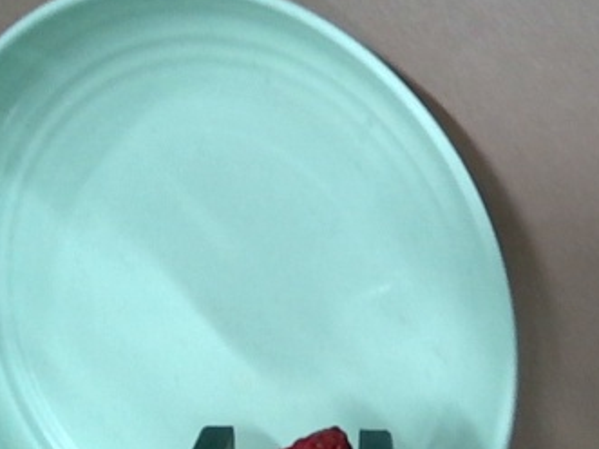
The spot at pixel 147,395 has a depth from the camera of 233 mm.
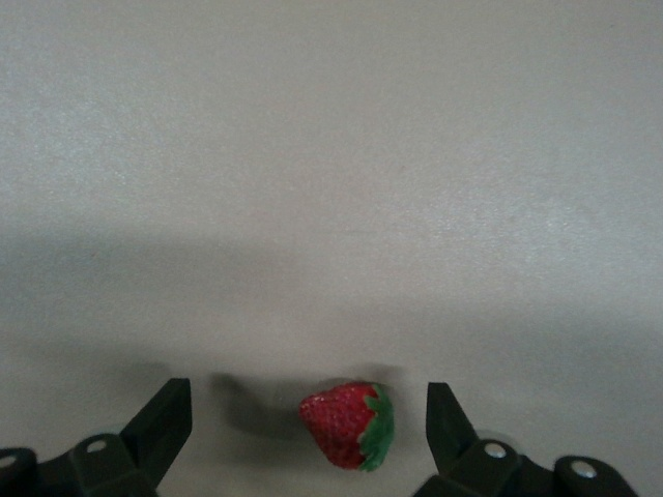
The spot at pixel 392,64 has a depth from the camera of 164 mm.
